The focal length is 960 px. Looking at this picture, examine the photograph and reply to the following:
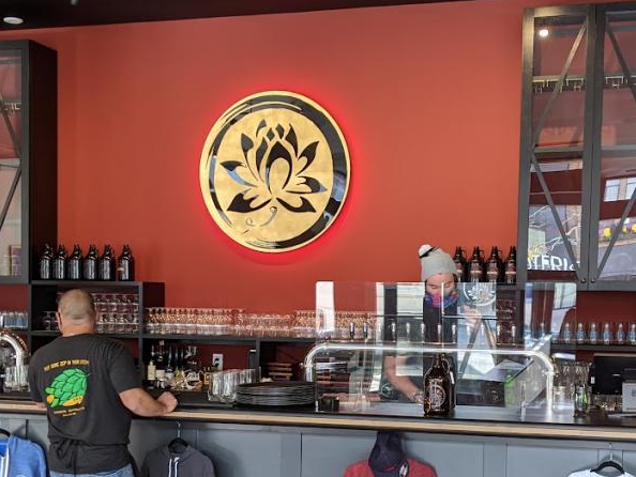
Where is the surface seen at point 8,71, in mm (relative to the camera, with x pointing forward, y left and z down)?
(6983, 2177, -1167)

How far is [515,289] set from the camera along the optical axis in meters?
4.41

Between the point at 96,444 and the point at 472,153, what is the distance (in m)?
3.32

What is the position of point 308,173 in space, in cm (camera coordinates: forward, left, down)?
(670, 6, -44)

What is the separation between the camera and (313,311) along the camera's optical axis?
20.4ft

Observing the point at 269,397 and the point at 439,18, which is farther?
the point at 439,18

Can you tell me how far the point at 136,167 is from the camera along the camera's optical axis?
7.13 meters

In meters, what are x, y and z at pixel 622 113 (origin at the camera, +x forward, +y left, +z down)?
(5.70, -1.80, -0.73)

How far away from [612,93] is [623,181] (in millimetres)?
527

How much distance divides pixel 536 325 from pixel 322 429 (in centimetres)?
109

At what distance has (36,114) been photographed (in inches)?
276

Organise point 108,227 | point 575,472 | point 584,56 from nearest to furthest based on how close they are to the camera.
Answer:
point 575,472 < point 584,56 < point 108,227

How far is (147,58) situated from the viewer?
23.5ft

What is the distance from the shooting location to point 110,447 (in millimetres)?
4141

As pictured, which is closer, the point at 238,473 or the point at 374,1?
the point at 238,473

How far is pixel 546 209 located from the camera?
576 centimetres

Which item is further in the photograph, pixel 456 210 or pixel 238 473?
pixel 456 210

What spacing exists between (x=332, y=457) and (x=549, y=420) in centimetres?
101

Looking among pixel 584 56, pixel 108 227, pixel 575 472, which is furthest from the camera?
pixel 108 227

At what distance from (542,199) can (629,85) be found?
32.6 inches

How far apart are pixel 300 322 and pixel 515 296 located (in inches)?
76.6

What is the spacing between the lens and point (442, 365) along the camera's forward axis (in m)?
4.31

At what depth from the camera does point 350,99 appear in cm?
667
